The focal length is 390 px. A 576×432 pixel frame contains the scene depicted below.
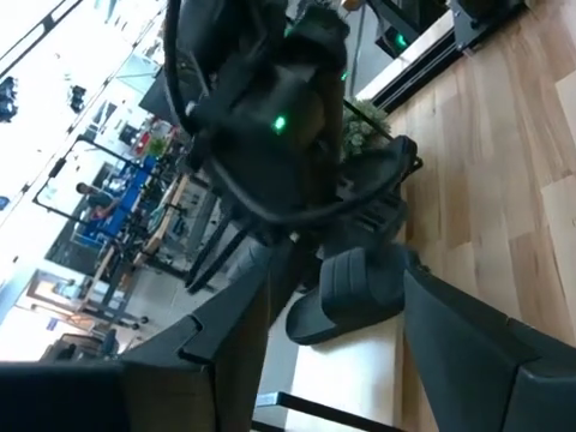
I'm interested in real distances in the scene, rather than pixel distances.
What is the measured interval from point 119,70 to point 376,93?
4.267 m

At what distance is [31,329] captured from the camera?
12.233 feet

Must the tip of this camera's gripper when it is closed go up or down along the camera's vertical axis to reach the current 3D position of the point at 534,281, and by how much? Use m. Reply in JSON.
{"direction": "down", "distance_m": 0.046}

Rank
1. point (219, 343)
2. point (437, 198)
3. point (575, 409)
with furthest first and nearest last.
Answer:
1. point (437, 198)
2. point (219, 343)
3. point (575, 409)

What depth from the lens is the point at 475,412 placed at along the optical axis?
67 mm

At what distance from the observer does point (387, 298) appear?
44.0cm

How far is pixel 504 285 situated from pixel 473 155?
0.209 metres

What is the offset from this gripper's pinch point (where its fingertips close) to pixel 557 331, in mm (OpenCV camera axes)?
(228, 85, 226)

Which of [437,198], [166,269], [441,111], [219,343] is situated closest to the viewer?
[219,343]

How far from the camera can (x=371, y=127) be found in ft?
2.122

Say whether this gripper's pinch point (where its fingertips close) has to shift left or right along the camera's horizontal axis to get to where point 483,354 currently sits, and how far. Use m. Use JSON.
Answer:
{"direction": "right", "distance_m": 0.018}

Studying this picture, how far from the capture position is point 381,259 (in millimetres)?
463

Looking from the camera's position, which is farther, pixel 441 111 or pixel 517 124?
pixel 441 111

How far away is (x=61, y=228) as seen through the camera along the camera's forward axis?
398.7 cm

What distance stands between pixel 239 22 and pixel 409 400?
41.4cm

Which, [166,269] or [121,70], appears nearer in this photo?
[166,269]

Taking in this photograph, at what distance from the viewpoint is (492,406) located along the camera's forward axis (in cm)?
6.1

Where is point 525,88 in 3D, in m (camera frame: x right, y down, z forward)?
(0.320, -0.173, 0.507)

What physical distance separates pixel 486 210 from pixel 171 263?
3748 mm

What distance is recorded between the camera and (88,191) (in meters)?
3.972

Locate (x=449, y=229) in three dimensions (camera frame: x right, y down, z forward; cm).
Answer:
(21.5, 1.8, 50.7)

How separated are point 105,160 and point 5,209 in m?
1.001

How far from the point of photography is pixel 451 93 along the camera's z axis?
648mm

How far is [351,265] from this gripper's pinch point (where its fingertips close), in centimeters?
37.0

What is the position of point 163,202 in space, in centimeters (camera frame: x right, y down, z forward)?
(-118.4, -13.2, 378.5)

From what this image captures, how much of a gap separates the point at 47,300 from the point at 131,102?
2.228 meters

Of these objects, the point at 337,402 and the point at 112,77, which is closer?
the point at 337,402
